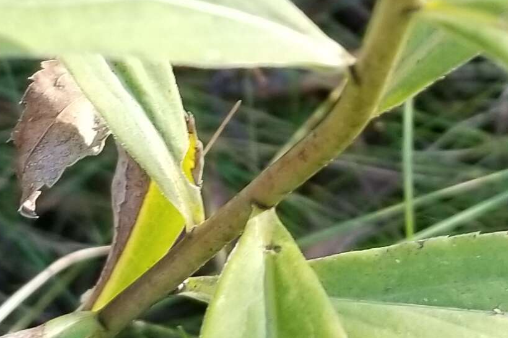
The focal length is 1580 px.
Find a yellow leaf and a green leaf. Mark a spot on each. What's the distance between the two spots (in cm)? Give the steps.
Yellow leaf: at (140, 223), depth ≈ 25.4 cm
Green leaf: at (141, 123), depth ≈ 23.8 cm
Difference across the image ≈ 1.7 cm
Depth difference = 25.4 - 23.8 = 1.6 cm
Total distance = √(difference across the image² + depth difference²) = √(1.7² + 1.6²) = 2.3 cm
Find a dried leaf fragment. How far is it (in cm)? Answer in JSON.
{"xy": [52, 131], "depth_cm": 25.9}
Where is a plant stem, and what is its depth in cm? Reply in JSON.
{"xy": [341, 116], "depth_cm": 19.8}
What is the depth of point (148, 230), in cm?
25.3
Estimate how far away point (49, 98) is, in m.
0.258
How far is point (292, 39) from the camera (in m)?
0.190
